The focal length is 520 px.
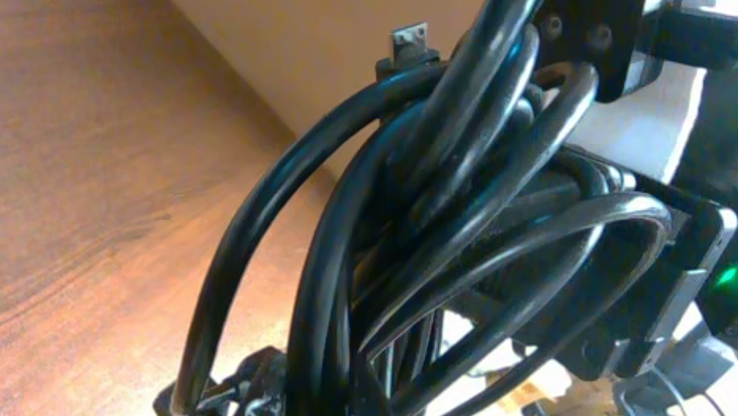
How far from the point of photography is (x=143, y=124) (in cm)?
65.9

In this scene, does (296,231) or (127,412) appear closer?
(127,412)

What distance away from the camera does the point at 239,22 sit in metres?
0.89

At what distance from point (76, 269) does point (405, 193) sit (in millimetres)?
489

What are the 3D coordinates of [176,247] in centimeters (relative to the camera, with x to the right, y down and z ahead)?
(-22.5, 4.6, 58.2)

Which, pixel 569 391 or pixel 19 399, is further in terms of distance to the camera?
pixel 569 391

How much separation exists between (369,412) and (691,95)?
0.526 feet

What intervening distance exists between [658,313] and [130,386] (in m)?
0.44

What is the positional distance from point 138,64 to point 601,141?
27.65 inches

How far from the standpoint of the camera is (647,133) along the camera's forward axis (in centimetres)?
18.4

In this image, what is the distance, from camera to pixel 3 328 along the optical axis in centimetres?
40.1

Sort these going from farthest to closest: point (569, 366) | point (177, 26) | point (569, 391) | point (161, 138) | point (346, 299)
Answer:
point (569, 391) > point (177, 26) > point (161, 138) > point (569, 366) > point (346, 299)

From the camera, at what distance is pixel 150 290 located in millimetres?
525

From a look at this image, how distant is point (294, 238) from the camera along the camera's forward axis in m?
0.75

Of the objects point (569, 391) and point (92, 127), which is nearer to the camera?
point (92, 127)

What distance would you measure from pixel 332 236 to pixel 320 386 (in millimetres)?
24

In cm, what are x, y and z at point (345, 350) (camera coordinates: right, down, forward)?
(-0.4, 2.3, 8.5)

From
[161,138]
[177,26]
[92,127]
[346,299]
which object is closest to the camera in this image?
[346,299]

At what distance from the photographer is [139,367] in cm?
46.9

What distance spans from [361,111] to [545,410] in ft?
10.22

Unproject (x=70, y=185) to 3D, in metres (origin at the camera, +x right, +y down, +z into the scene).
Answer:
(-0.320, -0.024, 0.523)

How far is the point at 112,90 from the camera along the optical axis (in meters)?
0.65

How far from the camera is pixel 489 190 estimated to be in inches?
3.51
